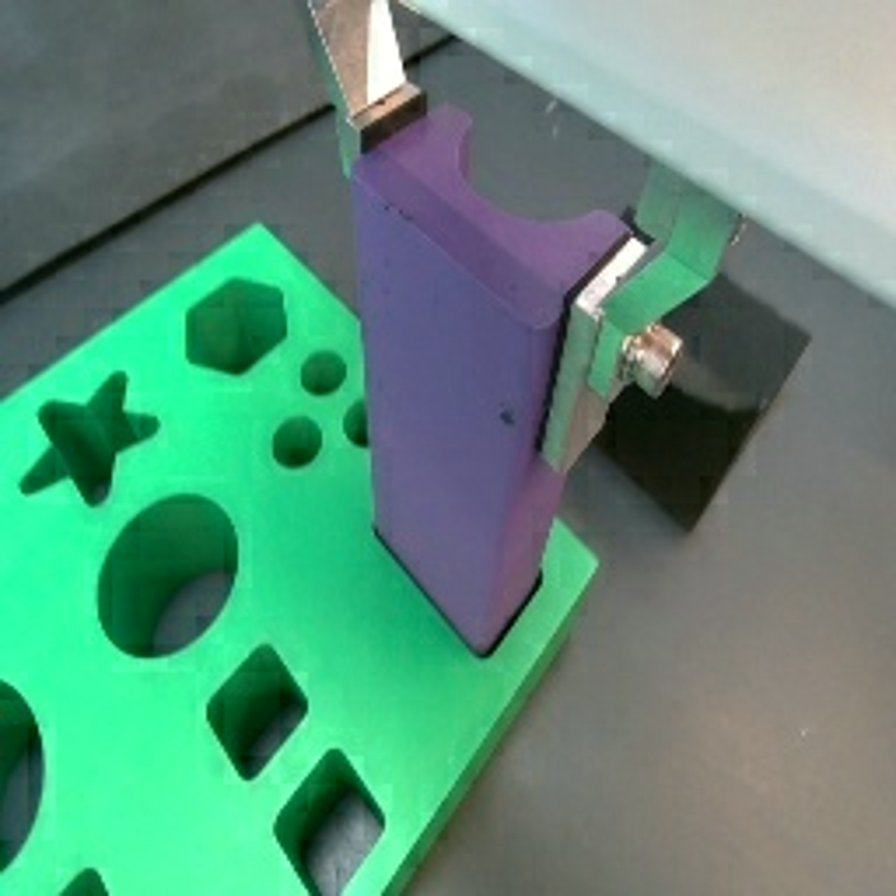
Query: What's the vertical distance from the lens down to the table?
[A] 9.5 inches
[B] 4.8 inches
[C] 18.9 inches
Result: A
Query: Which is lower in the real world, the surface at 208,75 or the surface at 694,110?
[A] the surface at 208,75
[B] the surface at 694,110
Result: A
